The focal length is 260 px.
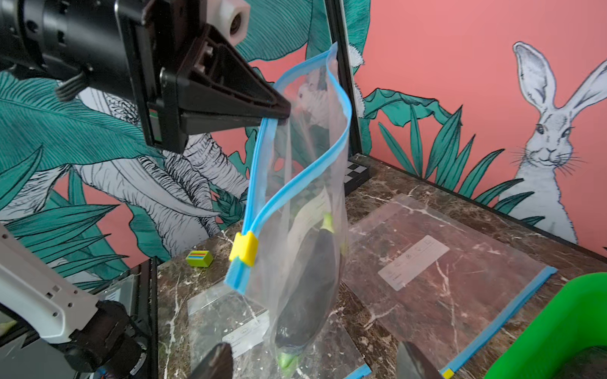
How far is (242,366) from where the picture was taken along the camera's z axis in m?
0.413

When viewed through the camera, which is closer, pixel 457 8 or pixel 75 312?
pixel 75 312

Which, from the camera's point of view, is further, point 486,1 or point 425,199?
point 425,199

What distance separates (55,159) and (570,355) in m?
0.943

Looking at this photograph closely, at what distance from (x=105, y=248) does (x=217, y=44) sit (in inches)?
28.25

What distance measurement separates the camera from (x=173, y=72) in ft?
0.513

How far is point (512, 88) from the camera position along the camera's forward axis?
44.2 cm

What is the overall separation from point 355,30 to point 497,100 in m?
0.413

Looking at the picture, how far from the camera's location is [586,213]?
40.9cm

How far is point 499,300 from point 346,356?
0.835 ft

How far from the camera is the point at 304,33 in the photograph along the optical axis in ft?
2.381

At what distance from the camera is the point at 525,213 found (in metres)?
0.495

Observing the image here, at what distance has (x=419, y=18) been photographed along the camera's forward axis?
0.543 metres

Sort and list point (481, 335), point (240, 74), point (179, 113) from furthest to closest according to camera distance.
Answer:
1. point (481, 335)
2. point (240, 74)
3. point (179, 113)

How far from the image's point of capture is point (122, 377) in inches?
17.19

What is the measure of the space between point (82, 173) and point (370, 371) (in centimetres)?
72.0

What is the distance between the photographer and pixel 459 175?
0.600 meters

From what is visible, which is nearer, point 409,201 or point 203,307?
point 203,307

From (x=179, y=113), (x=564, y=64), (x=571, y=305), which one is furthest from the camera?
(x=564, y=64)

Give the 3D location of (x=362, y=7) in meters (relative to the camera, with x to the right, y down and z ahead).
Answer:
(0.149, -0.422, 0.663)

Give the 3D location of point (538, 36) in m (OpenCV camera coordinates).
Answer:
(0.355, -0.214, 0.388)

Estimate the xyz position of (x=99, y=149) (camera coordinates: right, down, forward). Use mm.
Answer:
(-469, -84, 609)

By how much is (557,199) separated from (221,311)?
26.16 inches
